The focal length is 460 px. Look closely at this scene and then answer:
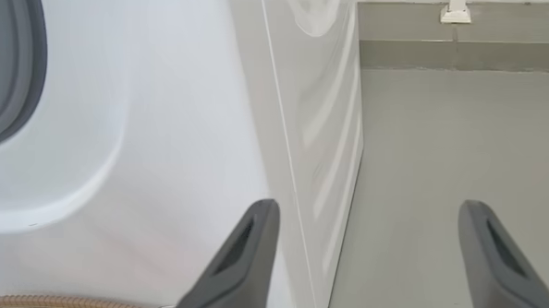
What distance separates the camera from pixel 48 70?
32.9cm

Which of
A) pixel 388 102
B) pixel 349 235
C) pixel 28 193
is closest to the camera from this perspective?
pixel 28 193

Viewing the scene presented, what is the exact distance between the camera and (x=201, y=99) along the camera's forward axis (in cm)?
28.3

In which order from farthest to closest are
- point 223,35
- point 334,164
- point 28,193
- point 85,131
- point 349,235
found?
point 349,235, point 334,164, point 28,193, point 85,131, point 223,35

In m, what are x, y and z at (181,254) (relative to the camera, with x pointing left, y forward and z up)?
(0.075, 0.393, -0.083)

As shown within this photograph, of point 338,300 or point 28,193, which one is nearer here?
point 28,193

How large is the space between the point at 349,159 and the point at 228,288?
1.858 feet

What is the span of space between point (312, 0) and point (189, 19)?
6.59 inches

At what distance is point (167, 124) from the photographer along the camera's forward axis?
0.996 ft

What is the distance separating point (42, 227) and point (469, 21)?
95.1 cm

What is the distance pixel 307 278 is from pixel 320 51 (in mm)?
214

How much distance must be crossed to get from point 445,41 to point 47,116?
828 mm

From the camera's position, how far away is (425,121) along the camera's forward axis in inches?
32.86

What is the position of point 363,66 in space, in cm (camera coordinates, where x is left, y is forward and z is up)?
(-20.2, 102.3, 20.0)

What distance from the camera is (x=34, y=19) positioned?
0.306 metres

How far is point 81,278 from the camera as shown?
0.458 m

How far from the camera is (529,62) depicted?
3.034ft

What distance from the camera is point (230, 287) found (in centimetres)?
7.5

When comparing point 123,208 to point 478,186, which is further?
point 478,186

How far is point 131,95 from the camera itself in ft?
0.977

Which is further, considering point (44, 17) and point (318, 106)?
point (318, 106)

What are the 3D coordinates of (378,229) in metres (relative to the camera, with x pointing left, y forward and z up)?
(-0.149, 0.649, -0.110)

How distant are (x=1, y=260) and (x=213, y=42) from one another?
35.3cm
